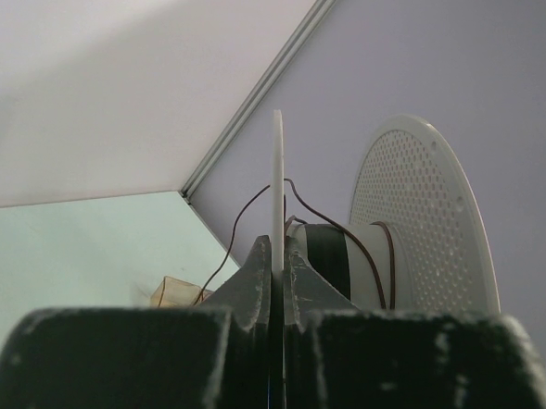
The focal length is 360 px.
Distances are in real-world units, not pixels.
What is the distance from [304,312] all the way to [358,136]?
2.739 feet

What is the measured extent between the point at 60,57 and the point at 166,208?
48.4 cm

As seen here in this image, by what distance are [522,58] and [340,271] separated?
770mm

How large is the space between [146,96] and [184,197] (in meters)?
0.434

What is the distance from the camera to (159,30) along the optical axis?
2.056 feet

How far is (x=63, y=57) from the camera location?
547 mm

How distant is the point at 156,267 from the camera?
79.6 centimetres

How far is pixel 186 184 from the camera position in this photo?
1.098 m

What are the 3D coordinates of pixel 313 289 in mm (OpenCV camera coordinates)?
(10, 21, 91)

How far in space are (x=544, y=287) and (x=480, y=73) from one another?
1.499 ft

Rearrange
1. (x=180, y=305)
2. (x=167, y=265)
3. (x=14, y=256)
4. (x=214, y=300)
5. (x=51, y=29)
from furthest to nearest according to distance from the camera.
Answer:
(x=167, y=265), (x=180, y=305), (x=14, y=256), (x=51, y=29), (x=214, y=300)

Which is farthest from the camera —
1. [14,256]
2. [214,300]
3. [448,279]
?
[14,256]

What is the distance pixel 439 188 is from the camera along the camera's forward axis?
0.453ft

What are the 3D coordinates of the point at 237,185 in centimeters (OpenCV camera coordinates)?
(-10.0, -5.4, 104.0)

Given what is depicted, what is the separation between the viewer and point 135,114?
28.99 inches

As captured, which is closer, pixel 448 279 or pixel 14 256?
pixel 448 279

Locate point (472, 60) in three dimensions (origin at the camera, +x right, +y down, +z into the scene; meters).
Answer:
(0.416, -0.301, 0.735)

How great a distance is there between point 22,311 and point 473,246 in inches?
25.50

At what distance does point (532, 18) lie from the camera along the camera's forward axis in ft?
2.228

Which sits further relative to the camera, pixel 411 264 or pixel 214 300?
pixel 411 264

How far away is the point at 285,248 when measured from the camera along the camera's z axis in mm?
125

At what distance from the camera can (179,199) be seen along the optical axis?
3.402ft

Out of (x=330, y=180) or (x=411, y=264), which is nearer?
(x=411, y=264)
